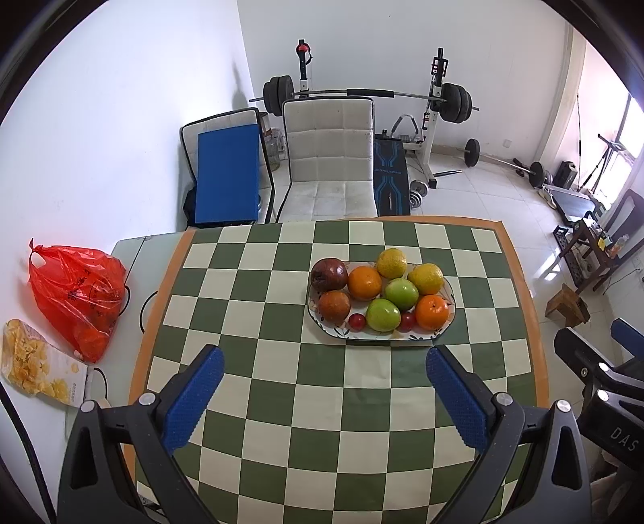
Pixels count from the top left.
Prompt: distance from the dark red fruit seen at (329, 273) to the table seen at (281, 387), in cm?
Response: 21.0 cm

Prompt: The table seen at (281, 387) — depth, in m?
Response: 0.385 m

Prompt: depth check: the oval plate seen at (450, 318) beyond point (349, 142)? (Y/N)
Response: N

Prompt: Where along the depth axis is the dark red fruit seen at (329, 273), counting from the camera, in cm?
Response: 41.0 cm

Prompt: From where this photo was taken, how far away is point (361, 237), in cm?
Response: 55.0 cm

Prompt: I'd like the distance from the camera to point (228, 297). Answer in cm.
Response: 48.6 cm

